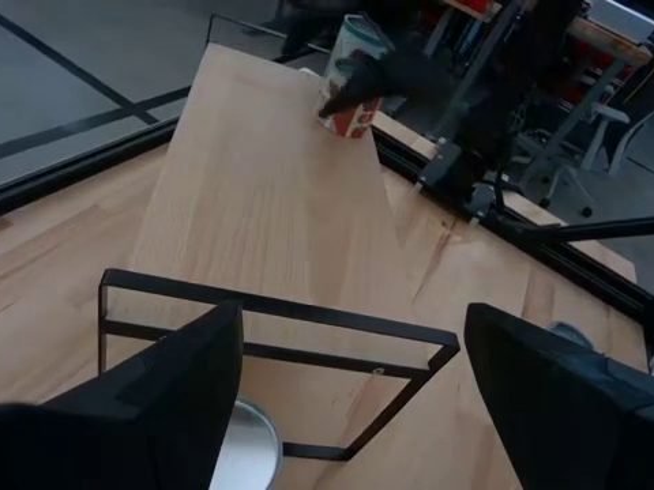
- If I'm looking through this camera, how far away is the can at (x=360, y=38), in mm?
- ~443 mm.
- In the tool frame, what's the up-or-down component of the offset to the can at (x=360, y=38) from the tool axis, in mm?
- 104 mm up.
